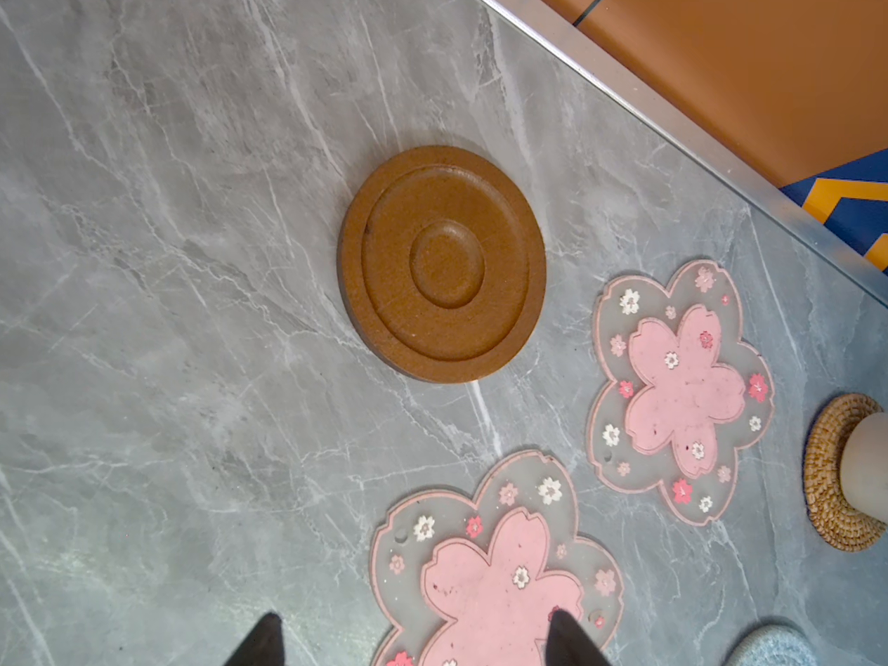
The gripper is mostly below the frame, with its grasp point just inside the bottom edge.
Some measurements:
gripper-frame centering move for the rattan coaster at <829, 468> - 29.6 centimetres right, 12.0 centimetres down
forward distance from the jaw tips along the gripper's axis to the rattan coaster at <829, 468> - 20.5 centimetres
